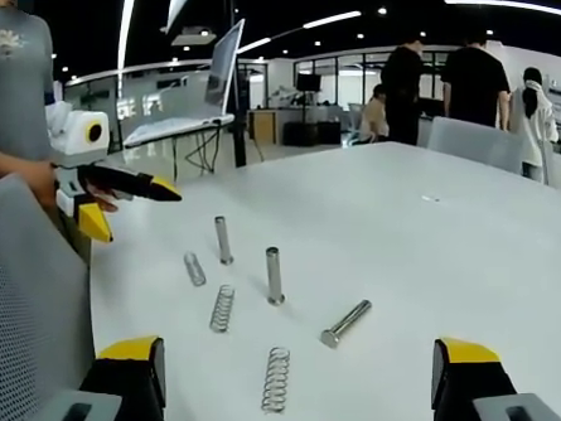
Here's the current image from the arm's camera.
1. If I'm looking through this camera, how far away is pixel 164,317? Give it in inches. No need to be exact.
Relative to the camera, pixel 164,317 sits at a depth of 9 in.
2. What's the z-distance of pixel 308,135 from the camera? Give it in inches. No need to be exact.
In camera coordinates, pixel 308,135 has a depth of 191 in.
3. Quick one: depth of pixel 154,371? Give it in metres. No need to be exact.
Measured from the camera, pixel 154,371 is 0.08 m away.
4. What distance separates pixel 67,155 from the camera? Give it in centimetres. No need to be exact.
The depth of pixel 67,155 is 24 cm.
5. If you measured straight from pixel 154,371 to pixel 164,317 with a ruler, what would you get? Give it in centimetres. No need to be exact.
The segment joining pixel 154,371 and pixel 164,317 has a length of 17 cm.
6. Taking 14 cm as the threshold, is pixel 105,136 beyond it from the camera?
yes
